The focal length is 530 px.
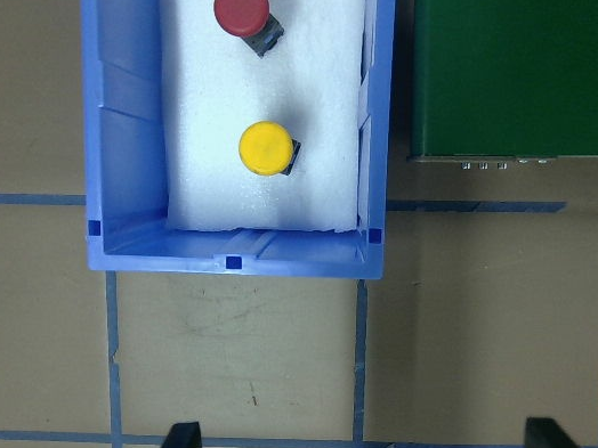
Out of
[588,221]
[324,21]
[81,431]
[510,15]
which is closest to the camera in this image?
[510,15]

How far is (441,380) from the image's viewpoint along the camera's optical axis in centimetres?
50.2

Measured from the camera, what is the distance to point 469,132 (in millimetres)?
405

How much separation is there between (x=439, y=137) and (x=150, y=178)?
235 mm

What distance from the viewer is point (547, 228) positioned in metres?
0.482

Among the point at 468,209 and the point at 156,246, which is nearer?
the point at 156,246

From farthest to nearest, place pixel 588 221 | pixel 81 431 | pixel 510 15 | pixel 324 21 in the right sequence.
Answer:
pixel 81 431
pixel 588 221
pixel 324 21
pixel 510 15

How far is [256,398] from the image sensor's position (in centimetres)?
51.4

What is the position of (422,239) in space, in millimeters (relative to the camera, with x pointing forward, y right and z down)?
(490, 115, 15)

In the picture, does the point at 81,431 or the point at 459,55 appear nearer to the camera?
the point at 459,55

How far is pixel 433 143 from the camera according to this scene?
40.7cm

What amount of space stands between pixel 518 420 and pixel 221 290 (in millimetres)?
315

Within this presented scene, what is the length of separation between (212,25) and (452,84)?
0.203 m

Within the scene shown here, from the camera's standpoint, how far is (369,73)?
1.161 ft

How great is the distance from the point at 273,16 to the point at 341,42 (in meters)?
0.061

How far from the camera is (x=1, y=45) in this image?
0.495 m

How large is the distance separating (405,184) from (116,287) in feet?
0.953

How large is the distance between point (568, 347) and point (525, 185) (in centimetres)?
16.1

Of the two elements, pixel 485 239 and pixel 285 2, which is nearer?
pixel 285 2

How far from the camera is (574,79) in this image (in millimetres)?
397

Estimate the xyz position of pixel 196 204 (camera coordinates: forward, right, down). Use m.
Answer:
(0.465, -0.089, -0.017)

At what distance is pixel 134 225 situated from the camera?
413 mm

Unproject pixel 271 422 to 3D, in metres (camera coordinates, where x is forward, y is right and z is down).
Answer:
(0.516, -0.028, 0.196)
